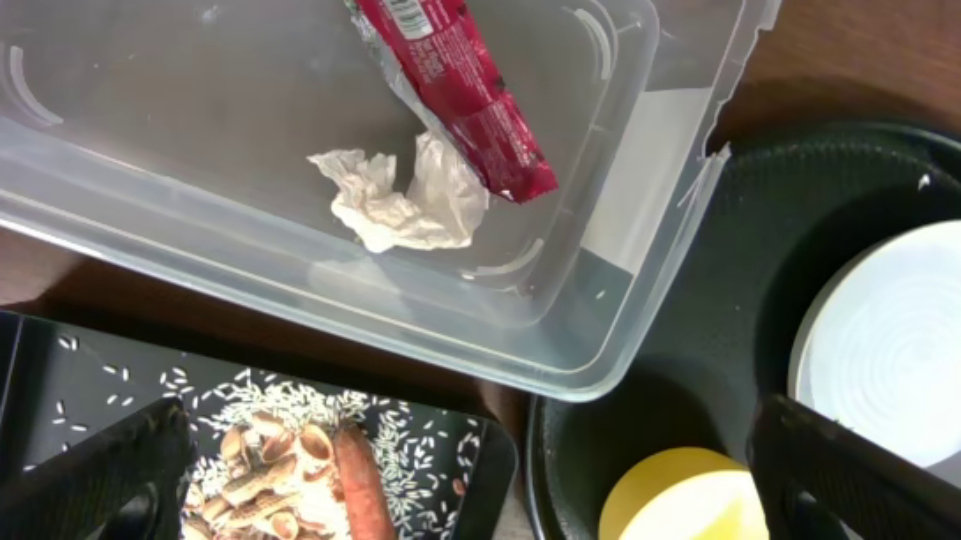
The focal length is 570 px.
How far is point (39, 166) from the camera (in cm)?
26.4
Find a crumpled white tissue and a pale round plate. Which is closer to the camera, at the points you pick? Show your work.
Crumpled white tissue: pixel (406, 196), depth ≈ 27.8 cm
Pale round plate: pixel (933, 348), depth ≈ 35.4 cm
Comparison: 27.8 < 35.4
Answer: crumpled white tissue
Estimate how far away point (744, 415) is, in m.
0.35
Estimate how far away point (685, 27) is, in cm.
26.9
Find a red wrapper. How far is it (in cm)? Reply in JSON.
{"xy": [448, 73], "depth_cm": 26.7}
